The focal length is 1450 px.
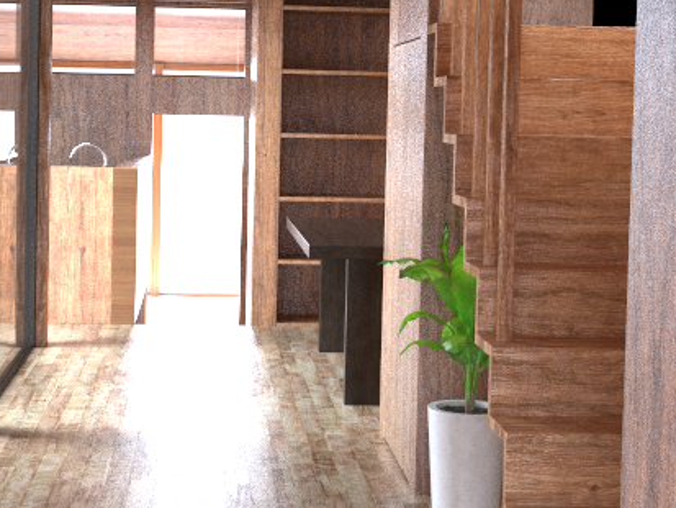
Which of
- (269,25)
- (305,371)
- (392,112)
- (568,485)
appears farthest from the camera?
(269,25)

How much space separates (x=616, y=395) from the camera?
3.78 meters

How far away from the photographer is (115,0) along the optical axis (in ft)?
35.8

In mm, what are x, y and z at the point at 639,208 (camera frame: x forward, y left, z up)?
(2507, -516, 78)

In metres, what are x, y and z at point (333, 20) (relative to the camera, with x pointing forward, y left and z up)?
(8.96, 0.03, 1.45)

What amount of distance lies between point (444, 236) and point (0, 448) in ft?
6.50

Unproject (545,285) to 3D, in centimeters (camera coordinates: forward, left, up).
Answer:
(394, -56, -8)

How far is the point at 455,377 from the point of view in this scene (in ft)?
16.4

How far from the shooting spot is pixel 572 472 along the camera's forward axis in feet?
11.7

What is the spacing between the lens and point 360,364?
6465 mm

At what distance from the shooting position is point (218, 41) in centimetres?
1106

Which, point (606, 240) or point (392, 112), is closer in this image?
point (606, 240)

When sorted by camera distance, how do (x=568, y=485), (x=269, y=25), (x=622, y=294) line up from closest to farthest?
(x=568, y=485)
(x=622, y=294)
(x=269, y=25)

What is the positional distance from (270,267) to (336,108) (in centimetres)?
111

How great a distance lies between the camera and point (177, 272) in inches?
526

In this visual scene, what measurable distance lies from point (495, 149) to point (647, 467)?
5.42 ft

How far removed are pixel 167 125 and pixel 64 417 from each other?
741 centimetres

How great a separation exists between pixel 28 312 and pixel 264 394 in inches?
66.3

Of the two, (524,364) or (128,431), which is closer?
(524,364)

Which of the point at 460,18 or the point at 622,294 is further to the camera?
the point at 460,18

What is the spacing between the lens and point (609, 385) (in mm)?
3777

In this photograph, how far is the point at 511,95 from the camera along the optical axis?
3763 mm

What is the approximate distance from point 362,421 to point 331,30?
3520 millimetres
